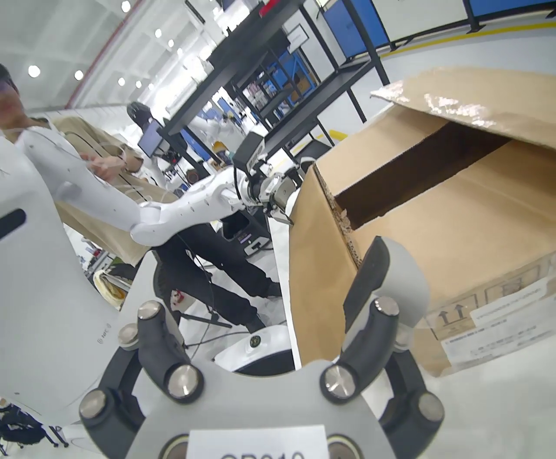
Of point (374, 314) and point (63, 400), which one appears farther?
point (63, 400)

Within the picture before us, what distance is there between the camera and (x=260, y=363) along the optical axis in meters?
0.658

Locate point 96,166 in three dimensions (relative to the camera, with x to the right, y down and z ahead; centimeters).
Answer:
(-64.9, -25.6, 76.6)

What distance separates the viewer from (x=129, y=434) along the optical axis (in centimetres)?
6.1

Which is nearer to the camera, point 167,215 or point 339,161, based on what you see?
point 339,161

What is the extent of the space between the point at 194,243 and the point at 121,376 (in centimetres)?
102.2

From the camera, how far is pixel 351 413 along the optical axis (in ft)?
0.189

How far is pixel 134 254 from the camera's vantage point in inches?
35.79

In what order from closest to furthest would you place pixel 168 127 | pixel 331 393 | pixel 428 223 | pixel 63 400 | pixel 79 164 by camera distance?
pixel 331 393, pixel 428 223, pixel 63 400, pixel 79 164, pixel 168 127

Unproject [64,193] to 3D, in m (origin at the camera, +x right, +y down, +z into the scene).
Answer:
(-0.460, -0.094, 0.452)

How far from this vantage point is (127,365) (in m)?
0.076

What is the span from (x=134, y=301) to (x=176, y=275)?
97.6 centimetres

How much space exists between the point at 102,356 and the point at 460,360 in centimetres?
48.6

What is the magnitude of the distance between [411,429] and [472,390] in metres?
0.228

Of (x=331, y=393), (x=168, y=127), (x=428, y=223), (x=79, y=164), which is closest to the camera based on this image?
(x=331, y=393)

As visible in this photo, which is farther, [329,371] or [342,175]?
[342,175]

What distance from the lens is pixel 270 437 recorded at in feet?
0.182

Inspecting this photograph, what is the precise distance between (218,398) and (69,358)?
40.0 centimetres

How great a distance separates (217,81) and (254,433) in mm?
998

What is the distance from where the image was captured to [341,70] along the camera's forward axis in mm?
910

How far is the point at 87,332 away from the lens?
33.2 cm

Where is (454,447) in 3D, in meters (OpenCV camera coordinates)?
(0.177, 0.201, 0.179)

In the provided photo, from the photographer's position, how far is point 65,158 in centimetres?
43.0
